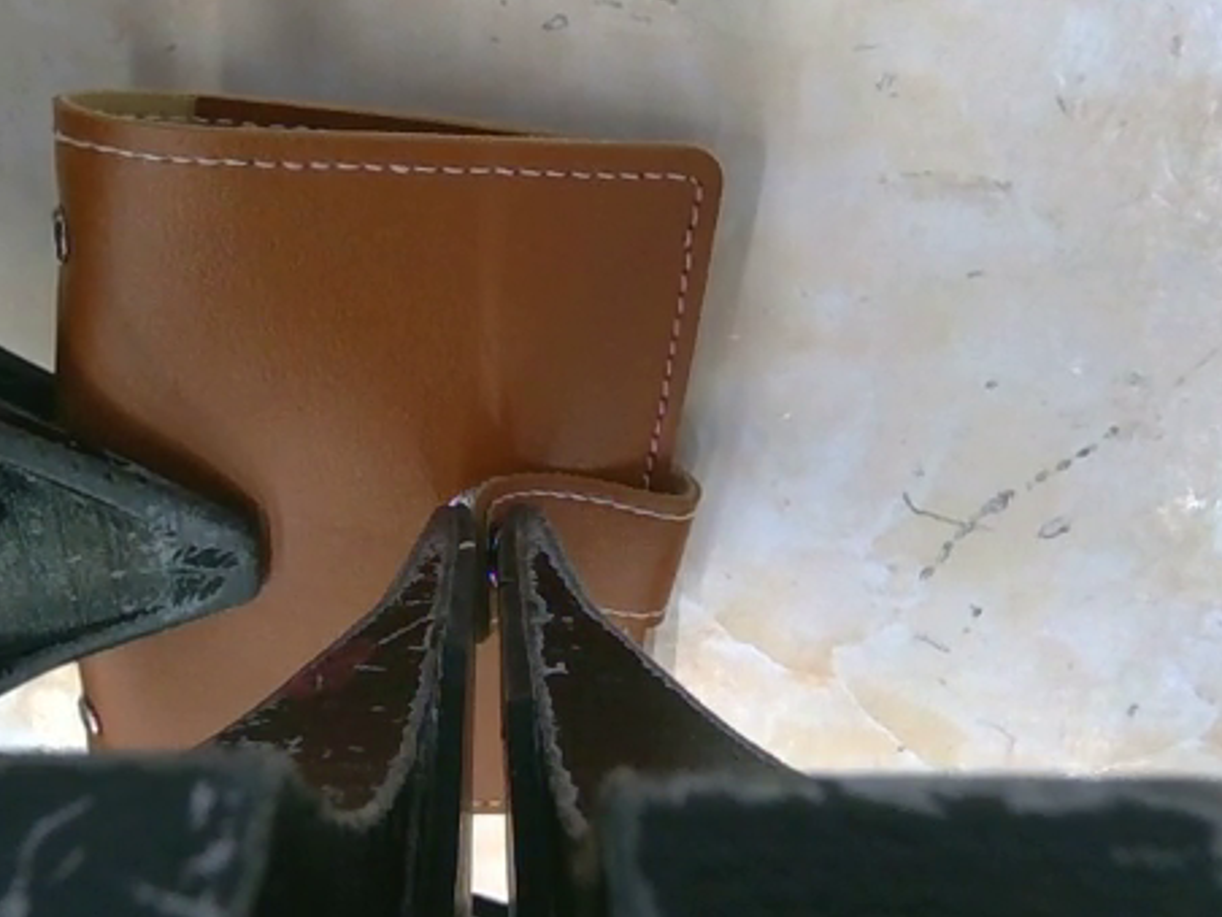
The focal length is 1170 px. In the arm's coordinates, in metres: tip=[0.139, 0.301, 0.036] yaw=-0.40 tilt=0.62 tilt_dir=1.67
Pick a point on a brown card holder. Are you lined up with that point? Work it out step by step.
Brown card holder: pixel (377, 320)
Going straight down, the gripper lands at: (550, 457)
Gap right in the image ≈ -0.013 m
Gap up in the image ≈ 0.027 m
Image right, in the arm's axes = (cos(yaw), sin(yaw)) = (cos(-0.40), sin(-0.40)) = (0.921, -0.389)
Image up, in the arm's axes = (-sin(yaw), cos(yaw)) = (0.389, 0.921)
Move = gap right × image right + gap up × image up = -0.013 × (0.921, -0.389) + 0.027 × (0.389, 0.921) = (-0.001, 0.030) m
Goal = tip + move = (0.139, 0.301) + (-0.001, 0.030) = (0.138, 0.331) m
Distance to move = √((-0.001)² + 0.030²) = 0.030 m
Lined up (within 0.02 m)? 0.030 ≥ 0.02, so no
